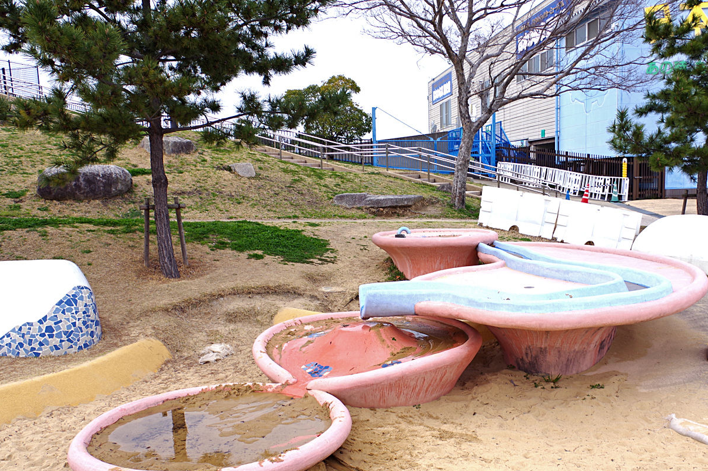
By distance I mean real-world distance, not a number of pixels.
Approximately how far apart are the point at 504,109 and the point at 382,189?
1428 cm

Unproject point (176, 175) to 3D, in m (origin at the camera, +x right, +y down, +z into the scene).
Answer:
(-4.97, -1.68, 14.87)

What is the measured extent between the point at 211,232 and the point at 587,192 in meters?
9.03

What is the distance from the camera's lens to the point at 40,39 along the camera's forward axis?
4.79 meters

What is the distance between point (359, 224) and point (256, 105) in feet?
16.7

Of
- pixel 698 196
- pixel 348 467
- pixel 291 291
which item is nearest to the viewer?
pixel 348 467

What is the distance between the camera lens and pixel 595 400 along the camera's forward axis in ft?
12.7

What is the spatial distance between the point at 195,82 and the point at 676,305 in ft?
17.4

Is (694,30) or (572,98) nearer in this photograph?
(694,30)

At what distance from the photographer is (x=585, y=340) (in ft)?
13.6

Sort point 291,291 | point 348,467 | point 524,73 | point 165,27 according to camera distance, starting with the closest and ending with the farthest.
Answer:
point 348,467 < point 165,27 < point 291,291 < point 524,73

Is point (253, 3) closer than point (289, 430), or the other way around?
point (289, 430)

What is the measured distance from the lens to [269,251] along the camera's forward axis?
8994mm

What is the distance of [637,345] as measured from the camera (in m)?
4.76

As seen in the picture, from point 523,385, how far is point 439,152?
17487mm

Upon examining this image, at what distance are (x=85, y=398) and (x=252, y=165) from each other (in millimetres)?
12733

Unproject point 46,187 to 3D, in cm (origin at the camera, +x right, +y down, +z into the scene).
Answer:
(-674, -105, 1180)

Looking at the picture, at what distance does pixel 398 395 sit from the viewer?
12.6ft

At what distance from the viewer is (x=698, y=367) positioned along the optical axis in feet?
13.9

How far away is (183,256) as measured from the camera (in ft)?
25.6

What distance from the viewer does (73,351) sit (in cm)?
500

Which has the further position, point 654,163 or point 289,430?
point 654,163

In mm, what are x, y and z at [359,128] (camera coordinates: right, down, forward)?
(431, -7100, 34214)
